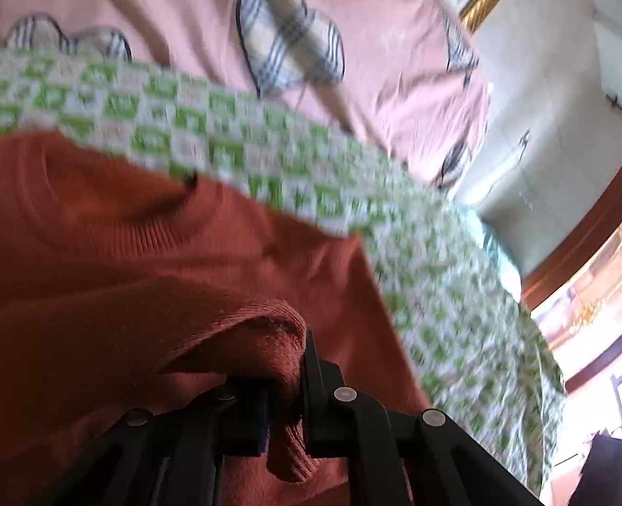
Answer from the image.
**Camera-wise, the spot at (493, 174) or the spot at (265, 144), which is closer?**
the spot at (265, 144)

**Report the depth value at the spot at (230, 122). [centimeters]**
about 30.8 cm

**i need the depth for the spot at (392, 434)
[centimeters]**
about 6.2 cm

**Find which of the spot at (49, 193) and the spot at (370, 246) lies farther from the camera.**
the spot at (370, 246)

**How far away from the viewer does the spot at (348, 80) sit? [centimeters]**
about 39.6 cm

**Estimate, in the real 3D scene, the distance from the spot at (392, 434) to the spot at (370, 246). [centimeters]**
about 27.3 cm

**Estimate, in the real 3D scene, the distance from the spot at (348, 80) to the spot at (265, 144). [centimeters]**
about 19.9 cm

